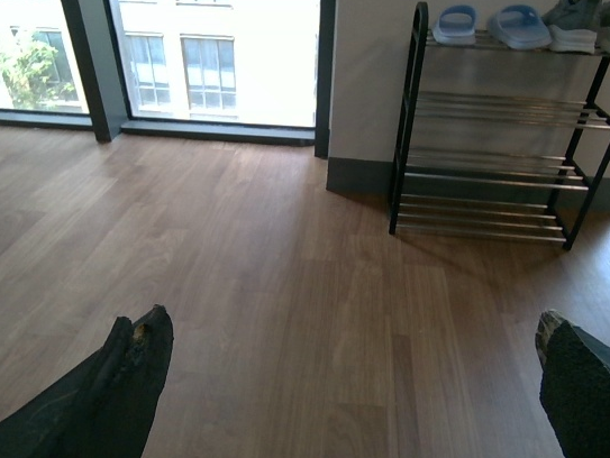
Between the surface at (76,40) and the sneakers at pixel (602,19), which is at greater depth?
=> surface at (76,40)
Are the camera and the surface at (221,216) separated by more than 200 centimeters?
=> No.
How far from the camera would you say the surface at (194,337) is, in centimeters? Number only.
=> 83.2
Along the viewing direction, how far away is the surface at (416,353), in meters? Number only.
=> 0.809
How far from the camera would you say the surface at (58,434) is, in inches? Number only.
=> 2.5
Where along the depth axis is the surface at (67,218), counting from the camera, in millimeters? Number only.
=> 1173
